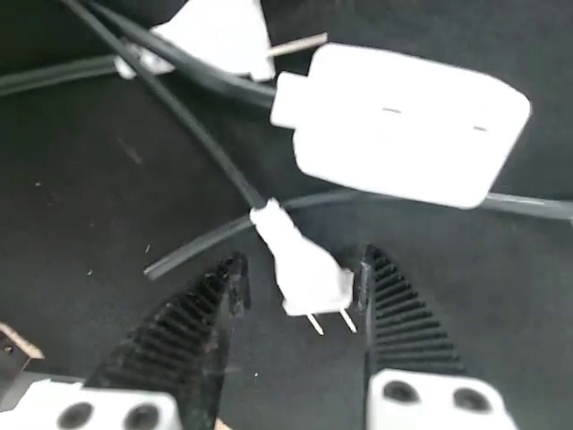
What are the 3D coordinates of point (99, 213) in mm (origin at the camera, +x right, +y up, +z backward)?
(-60, -2, -135)

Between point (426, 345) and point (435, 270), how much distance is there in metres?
0.058

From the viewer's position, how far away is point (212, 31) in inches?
3.97

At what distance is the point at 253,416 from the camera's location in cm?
18.5

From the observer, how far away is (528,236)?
5.24 inches

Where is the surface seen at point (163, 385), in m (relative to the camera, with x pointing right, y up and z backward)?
(-0.023, -0.035, -0.080)

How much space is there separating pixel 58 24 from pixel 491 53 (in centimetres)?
11.4

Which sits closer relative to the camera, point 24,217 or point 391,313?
point 391,313

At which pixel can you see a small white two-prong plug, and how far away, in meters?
(309, 278), 0.130 meters

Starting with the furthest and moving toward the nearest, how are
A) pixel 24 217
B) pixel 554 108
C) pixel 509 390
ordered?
pixel 509 390
pixel 24 217
pixel 554 108

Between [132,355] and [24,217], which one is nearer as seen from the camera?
[132,355]

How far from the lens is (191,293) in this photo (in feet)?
0.353

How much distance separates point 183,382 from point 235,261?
46mm

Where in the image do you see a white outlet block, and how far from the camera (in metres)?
(403, 125), 0.096 metres

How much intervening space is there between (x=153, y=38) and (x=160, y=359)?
7.8 cm

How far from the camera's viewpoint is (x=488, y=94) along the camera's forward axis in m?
0.094

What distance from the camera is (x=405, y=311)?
0.099 m

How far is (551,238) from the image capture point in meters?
0.133

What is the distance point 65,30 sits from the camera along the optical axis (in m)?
0.108
